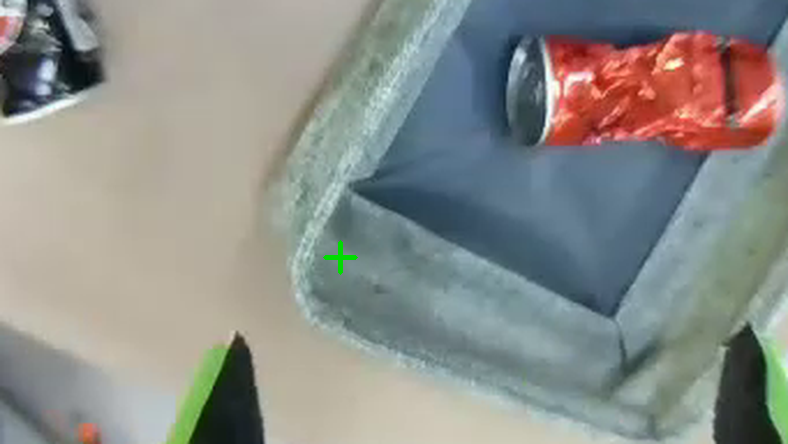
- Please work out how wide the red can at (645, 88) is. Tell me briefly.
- Approximately 4.4 cm.
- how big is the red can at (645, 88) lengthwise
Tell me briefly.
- It measures roughly 13.2 cm.
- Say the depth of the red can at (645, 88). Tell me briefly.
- Approximately 36.6 cm.
